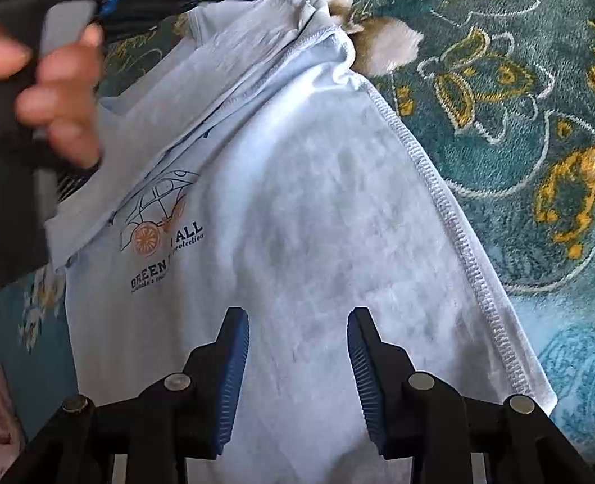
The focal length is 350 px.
> Estimate the real-world distance between the green floral blanket at (550,68) and pixel (214,376). In meters, please.
0.223
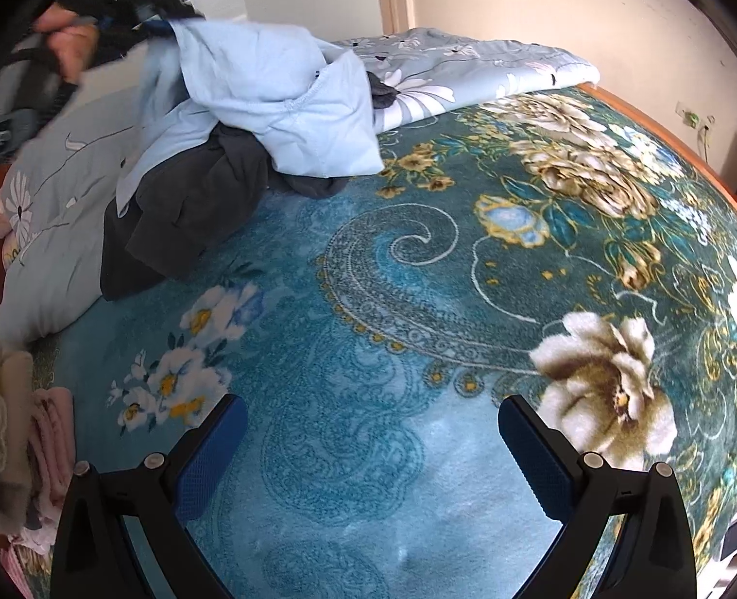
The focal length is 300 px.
> Estimate the real-world distance between the bed at (373,366) and pixel (417,530). In meters, please.
0.125
